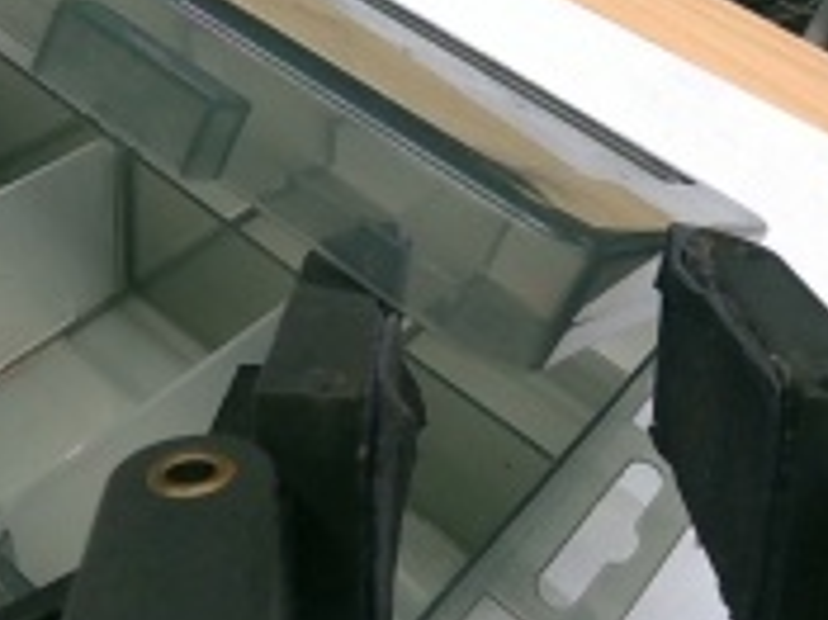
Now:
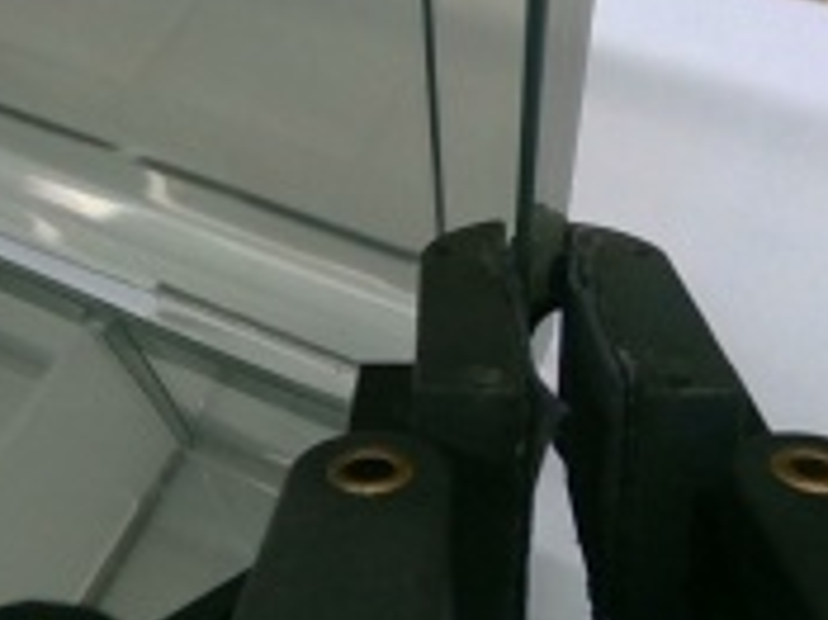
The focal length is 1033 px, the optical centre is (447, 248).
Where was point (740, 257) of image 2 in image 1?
out of view
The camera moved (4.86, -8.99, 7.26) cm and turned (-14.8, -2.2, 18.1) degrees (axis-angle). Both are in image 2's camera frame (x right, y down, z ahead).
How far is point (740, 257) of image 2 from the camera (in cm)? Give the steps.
Match in image 1: out of view, so can't triangulate
Depth ≈ 17.6 cm
